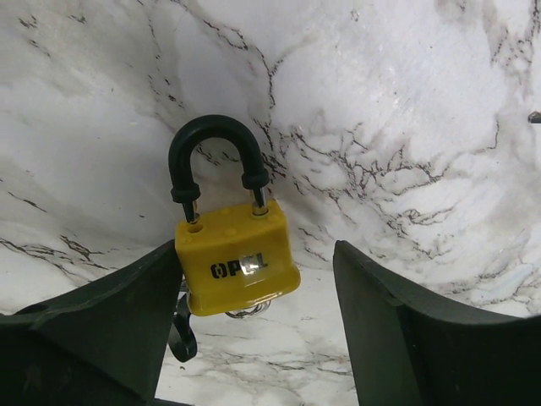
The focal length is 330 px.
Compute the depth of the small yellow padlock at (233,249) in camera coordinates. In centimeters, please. about 12.6 centimeters
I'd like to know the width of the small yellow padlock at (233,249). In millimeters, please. about 40 millimeters
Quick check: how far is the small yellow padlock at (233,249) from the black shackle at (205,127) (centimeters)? about 4.6 centimeters
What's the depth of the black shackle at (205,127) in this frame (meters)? about 0.113 meters
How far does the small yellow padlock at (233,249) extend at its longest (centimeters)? about 7.6 centimeters
